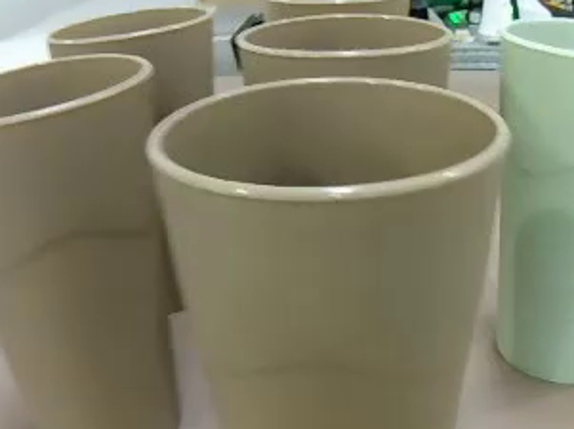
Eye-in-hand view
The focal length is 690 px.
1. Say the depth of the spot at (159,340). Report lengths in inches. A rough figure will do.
11 inches
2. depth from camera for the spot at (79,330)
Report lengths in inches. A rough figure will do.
10 inches
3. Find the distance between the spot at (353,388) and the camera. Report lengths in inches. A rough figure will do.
6 inches
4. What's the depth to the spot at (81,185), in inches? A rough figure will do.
9 inches
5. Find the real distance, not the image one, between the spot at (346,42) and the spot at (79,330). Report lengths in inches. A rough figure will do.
7 inches
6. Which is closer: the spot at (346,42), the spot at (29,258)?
the spot at (29,258)
